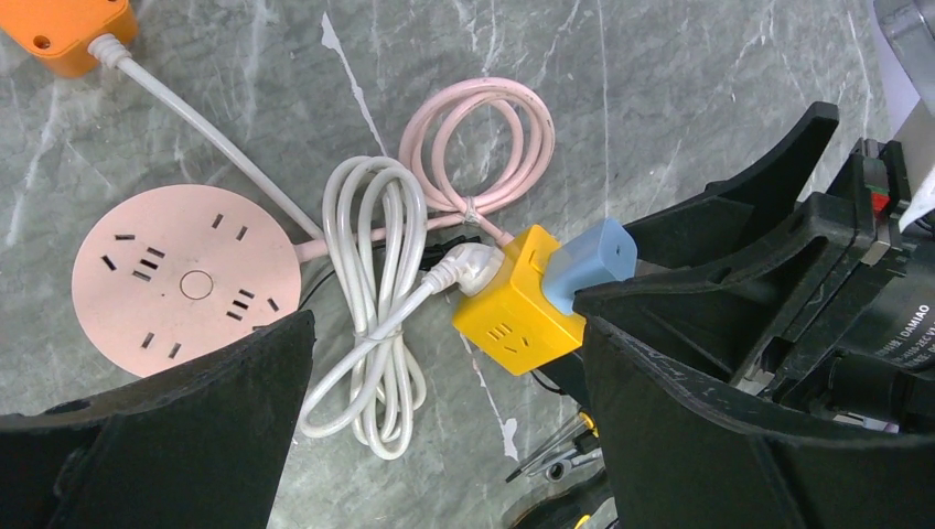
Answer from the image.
(1) Suppose the robot wants the orange power strip at column 53, row 27 dead centre in its view. Should it rotate the camera right or left?
[A] right [B] left
Solution: B
(2) Suppose I mirror this picture across its horizontal axis. Would the orange power strip at column 53, row 27 then appear on the right or left?
[A] left [B] right
Solution: A
